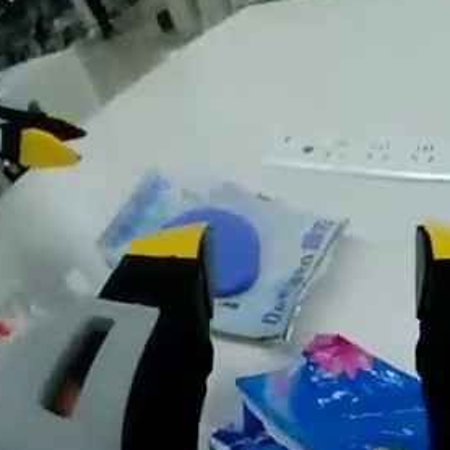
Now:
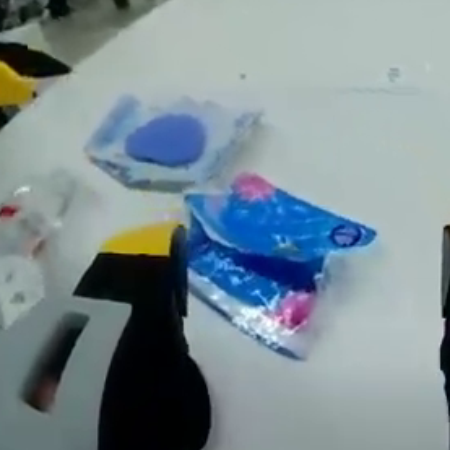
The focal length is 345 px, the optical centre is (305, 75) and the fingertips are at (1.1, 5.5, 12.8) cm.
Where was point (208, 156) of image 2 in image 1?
[268, 291]
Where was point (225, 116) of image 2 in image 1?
[285, 220]
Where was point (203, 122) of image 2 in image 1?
[256, 224]
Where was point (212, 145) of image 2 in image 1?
[271, 267]
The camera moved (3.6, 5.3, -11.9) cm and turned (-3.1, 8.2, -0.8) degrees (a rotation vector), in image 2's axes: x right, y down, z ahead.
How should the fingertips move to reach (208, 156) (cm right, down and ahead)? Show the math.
Same point in image 1: (268, 291)
Lens distortion: too large to triangulate
Depth: about 31.3 cm
Right of the camera: about -9.2 cm
Down from the camera: about 7.8 cm
Offset = (right, down, depth) - fingertips = (-9.2, 7.8, 31.3) - (1.1, 5.5, 12.8) = (-10.3, 2.3, 18.5) cm
Between the fingers? no
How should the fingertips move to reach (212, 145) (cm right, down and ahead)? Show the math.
Same point in image 1: (271, 267)
Lens distortion: too large to triangulate
Depth: about 33.0 cm
Right of the camera: about -9.3 cm
Down from the camera: about 7.0 cm
Offset = (right, down, depth) - fingertips = (-9.3, 7.0, 33.0) - (1.1, 5.5, 12.8) = (-10.4, 1.5, 20.2) cm
Between the fingers? no
